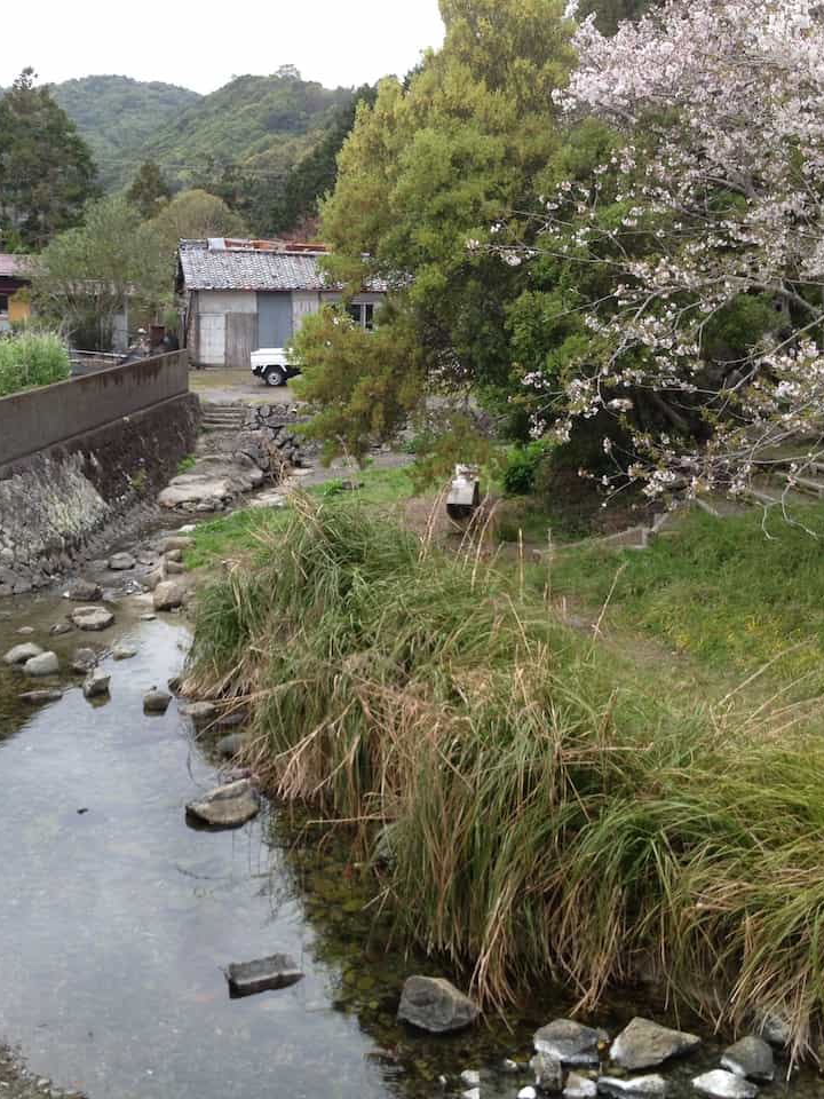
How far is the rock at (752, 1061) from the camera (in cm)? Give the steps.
Edge pixels: (724, 1049), (774, 1077)
Real size ≈ 32.4 cm
Size in the image = √((774 − 724)² + (1077 − 1049)²) = 57 px
Focal length ≈ 1290 px
Distance from the camera = focal length × real size / size in the image = 1290 × 32.4 / 57 = 733.3 cm
